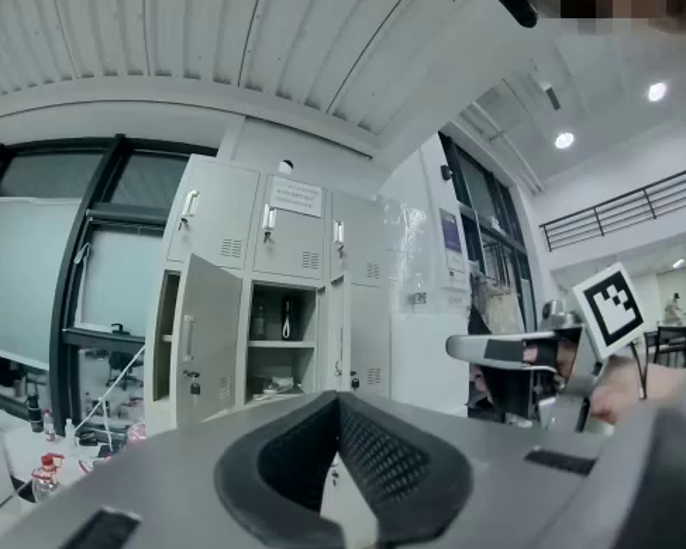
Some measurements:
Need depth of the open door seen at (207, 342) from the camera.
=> 481 millimeters.
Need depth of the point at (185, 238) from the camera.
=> 616 millimeters.
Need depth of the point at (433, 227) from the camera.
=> 1998 millimeters.
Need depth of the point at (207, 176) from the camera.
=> 698 millimeters.
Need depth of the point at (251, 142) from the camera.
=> 1329 millimeters.
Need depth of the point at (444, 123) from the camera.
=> 1328 millimeters.
